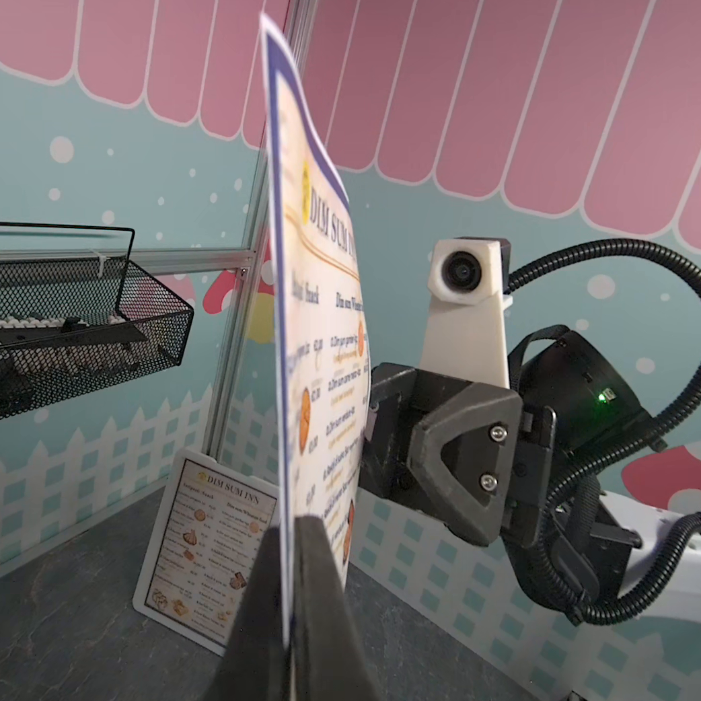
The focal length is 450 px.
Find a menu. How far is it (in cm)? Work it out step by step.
Location: (218, 506)
Edges: (173, 628), (230, 472)
Size in the image = √((230 - 173)² + (628 - 472)²) = 166 px
Real size ≈ 21.4 cm
Distance from the camera = focal length × real size / size in the image = 450 × 21.4 / 166 = 58.0 cm
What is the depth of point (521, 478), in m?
0.209
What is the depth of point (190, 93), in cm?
71.1
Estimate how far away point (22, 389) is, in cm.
43.8
